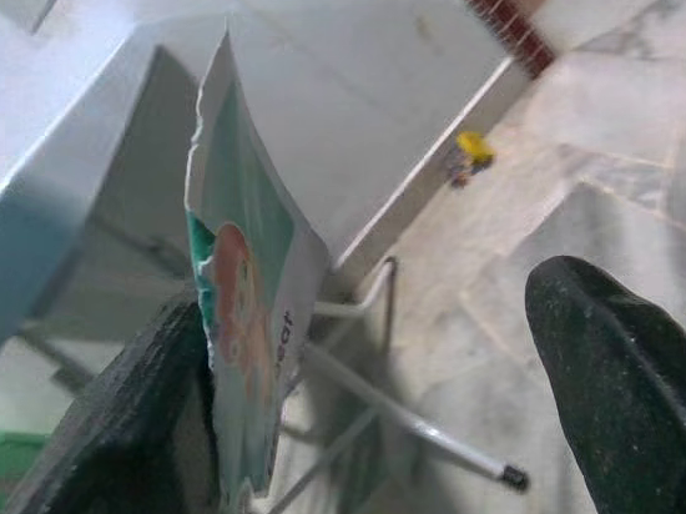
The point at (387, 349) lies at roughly 109.5 cm from the camera.
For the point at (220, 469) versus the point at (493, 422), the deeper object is the point at (493, 422).
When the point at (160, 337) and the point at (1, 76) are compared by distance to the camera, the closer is the point at (160, 337).
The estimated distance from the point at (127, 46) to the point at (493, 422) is 91.4 cm.
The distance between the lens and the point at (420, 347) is 101.8 cm.
